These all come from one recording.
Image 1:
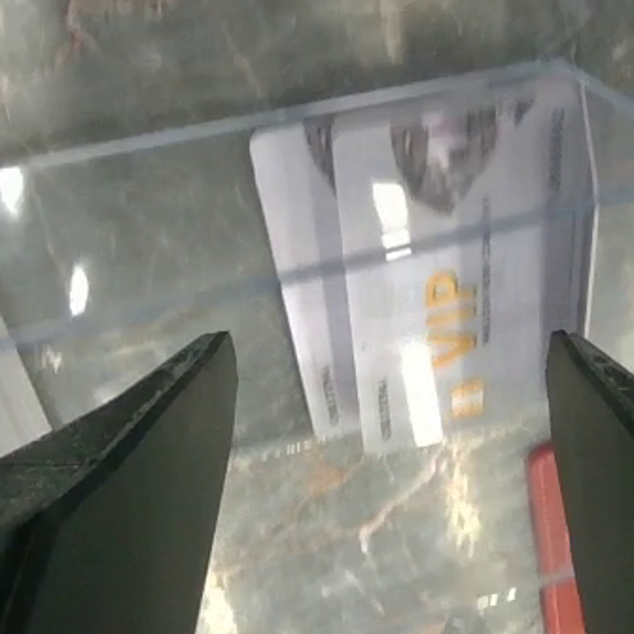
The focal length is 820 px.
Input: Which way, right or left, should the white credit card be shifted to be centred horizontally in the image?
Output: Left.
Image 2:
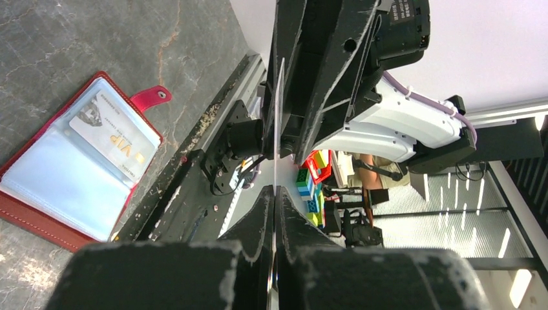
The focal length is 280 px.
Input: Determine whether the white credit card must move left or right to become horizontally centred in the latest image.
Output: Right.
